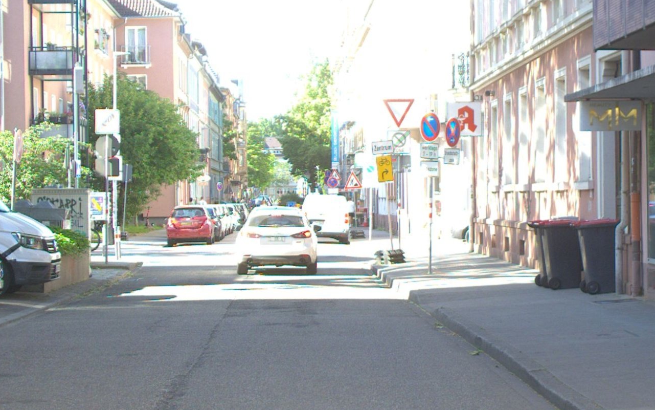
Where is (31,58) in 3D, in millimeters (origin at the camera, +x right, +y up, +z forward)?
(-11438, 5614, 67824)

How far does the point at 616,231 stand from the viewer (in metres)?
25.0

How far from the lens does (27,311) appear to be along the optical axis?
2667 cm

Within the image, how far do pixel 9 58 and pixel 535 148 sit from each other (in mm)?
35806

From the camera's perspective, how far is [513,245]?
40.1 meters

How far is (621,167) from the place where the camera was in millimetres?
26906

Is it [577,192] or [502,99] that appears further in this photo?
[502,99]

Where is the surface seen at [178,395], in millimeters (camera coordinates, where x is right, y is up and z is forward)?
(-1216, -1540, 14261)

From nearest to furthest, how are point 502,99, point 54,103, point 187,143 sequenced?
point 502,99 → point 54,103 → point 187,143

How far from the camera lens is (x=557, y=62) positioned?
33.1 meters

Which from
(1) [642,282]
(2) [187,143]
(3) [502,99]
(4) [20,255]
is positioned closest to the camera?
(1) [642,282]

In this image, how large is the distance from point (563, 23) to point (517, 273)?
16.0 feet

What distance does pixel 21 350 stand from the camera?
62.1 feet

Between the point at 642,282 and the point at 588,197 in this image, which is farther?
the point at 588,197

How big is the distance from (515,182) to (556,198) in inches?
259

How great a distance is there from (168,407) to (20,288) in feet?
46.2

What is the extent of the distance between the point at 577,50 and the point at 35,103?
40.2 m

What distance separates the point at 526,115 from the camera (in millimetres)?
38799

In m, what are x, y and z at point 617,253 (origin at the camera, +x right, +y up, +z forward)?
(4.15, -0.69, 25.04)

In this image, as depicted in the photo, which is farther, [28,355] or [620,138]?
[620,138]

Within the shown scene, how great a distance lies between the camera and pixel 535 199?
36447 mm

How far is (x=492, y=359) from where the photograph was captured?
17.5 metres

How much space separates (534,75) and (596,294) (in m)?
11.7
